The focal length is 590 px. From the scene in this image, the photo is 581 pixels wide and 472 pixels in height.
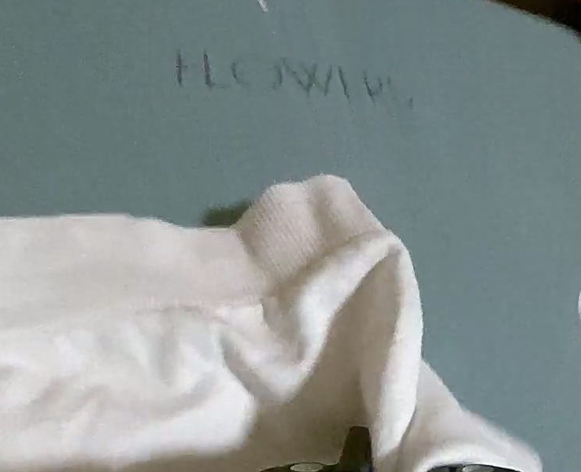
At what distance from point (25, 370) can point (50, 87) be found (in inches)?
6.04

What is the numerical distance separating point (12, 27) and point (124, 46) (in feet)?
0.201

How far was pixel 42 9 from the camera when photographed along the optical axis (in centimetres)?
27.3

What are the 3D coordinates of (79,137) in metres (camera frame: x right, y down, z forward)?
(-0.091, -0.043, 0.237)

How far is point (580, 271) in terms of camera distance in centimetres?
29.8

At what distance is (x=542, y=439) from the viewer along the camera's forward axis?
227 mm

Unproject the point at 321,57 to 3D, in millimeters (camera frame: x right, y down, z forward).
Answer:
(15, -102, 323)

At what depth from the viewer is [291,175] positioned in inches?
10.38

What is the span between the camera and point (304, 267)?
7.09 inches

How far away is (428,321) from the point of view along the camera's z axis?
9.54 inches

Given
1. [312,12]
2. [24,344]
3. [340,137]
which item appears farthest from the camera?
[312,12]

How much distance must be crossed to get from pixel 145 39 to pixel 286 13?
9.4 centimetres

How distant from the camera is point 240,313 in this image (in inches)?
6.67

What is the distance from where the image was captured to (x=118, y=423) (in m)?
0.141

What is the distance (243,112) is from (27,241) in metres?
0.135

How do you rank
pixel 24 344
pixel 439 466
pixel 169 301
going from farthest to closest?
1. pixel 169 301
2. pixel 24 344
3. pixel 439 466

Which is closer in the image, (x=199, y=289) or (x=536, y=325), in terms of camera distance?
(x=199, y=289)

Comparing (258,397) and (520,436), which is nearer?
(258,397)

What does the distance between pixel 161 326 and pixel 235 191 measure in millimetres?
100

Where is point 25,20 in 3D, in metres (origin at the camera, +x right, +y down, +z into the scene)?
(-0.139, -0.112, 0.266)

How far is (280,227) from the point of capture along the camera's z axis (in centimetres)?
19.3

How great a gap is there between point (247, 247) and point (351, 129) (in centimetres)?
12.5

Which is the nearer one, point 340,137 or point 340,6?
point 340,137
